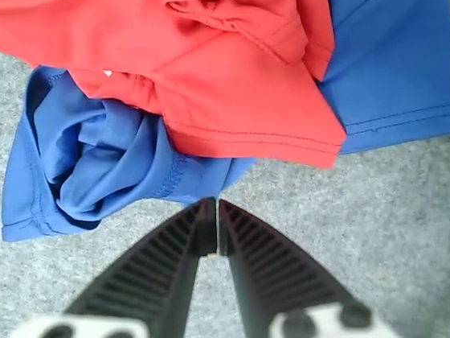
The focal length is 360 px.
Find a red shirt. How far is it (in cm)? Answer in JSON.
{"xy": [214, 42], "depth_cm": 17.9}
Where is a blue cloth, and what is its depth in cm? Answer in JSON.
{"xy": [391, 86], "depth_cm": 21.5}
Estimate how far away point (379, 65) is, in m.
0.212
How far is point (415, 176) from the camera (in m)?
0.232
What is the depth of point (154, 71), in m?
0.179
